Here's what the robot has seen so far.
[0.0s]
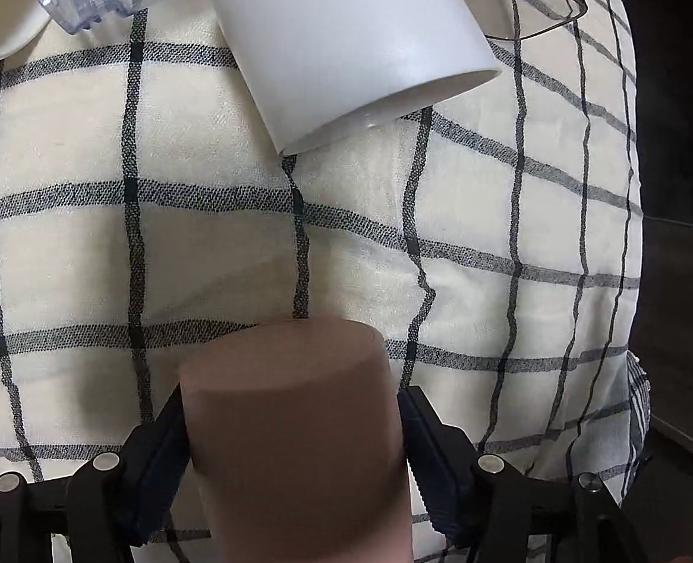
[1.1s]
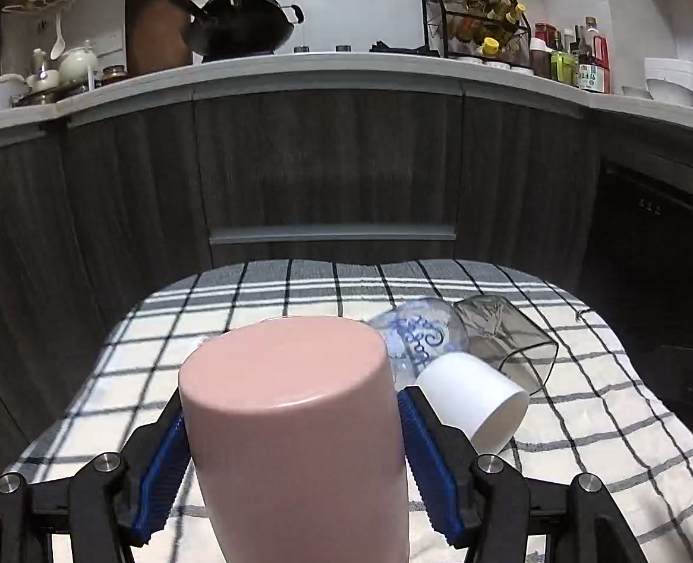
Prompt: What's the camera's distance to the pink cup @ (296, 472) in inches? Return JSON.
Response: {"estimate_in": 2.9}

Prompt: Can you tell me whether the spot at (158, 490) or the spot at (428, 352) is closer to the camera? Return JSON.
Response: {"estimate": "spot at (158, 490)"}

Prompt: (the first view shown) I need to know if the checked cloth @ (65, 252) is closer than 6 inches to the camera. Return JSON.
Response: {"estimate": true}

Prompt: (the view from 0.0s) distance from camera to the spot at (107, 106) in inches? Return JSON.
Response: {"estimate_in": 3.1}

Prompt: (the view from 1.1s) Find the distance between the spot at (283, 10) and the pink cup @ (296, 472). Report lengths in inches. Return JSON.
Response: {"estimate_in": 41.6}

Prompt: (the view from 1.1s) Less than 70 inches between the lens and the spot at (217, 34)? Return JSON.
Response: {"estimate": true}

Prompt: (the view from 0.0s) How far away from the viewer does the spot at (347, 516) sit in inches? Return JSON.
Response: {"estimate_in": 3.0}

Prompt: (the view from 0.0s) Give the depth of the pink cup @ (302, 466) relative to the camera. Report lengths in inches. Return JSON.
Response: {"estimate_in": 2.9}

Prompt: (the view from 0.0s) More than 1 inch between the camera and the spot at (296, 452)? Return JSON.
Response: {"estimate": true}

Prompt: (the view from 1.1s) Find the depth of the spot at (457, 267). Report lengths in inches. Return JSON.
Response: {"estimate_in": 19.7}

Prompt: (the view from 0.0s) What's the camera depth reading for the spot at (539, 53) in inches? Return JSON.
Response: {"estimate_in": 4.8}

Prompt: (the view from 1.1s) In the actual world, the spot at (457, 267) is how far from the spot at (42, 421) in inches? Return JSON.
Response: {"estimate_in": 35.8}

